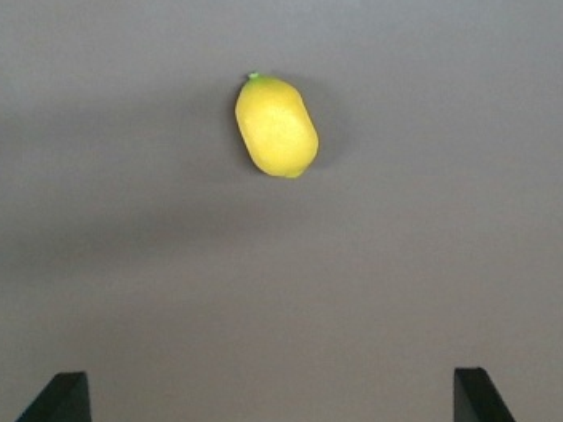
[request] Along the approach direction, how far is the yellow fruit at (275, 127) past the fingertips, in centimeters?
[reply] Still 33.2 cm.
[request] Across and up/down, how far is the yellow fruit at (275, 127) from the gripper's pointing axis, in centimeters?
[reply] Move the gripper 1.6 cm to the left and 4.2 cm up.
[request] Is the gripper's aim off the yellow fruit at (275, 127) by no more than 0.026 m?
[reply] no
